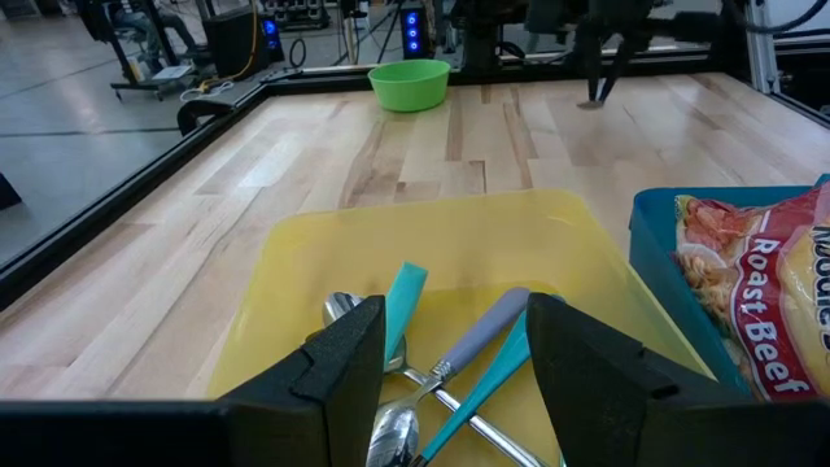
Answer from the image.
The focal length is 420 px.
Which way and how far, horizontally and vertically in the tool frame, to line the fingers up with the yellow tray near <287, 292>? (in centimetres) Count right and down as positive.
(-8.8, 5.9)
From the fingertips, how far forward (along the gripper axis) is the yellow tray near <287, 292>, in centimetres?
12.3
